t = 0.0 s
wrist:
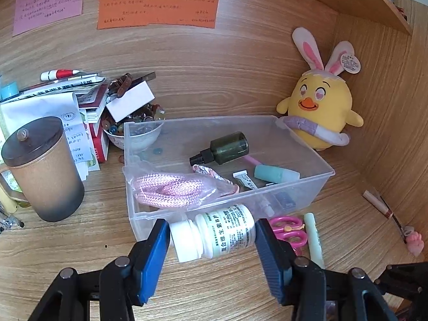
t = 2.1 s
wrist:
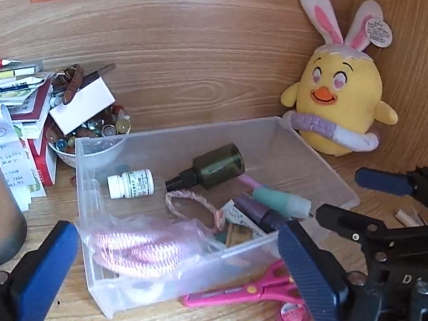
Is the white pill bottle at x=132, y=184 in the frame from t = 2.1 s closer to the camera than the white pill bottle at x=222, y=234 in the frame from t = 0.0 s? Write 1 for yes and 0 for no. 0
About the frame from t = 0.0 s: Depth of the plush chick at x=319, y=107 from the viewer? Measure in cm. 34.1
